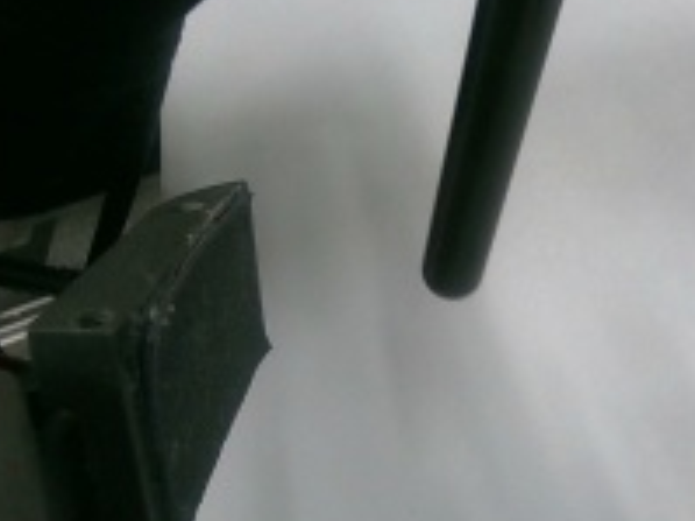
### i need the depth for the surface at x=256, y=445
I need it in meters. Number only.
0.225

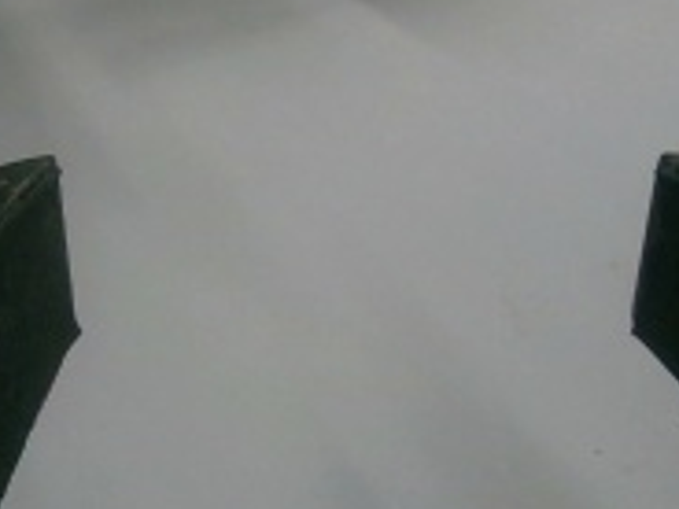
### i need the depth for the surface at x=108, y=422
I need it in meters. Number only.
0.220

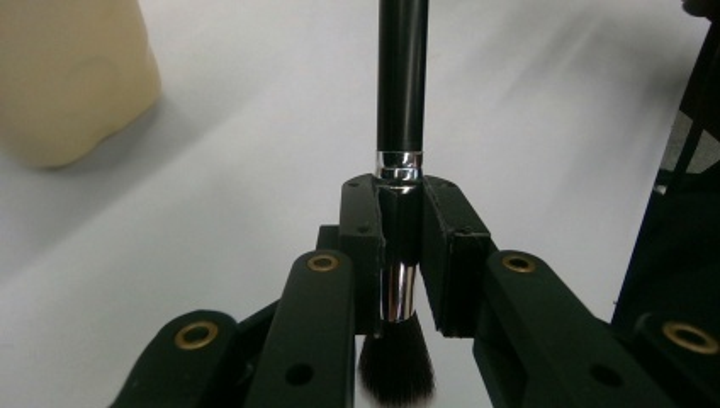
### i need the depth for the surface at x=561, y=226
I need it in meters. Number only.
0.256

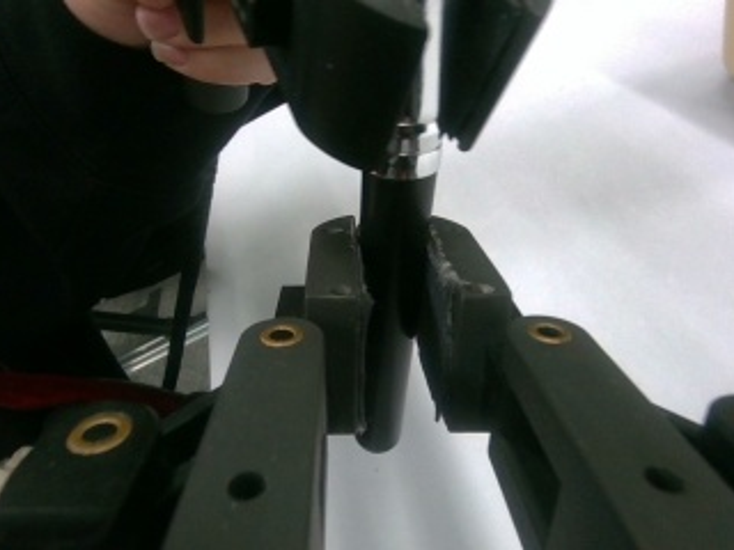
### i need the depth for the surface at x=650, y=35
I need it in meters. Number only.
0.309

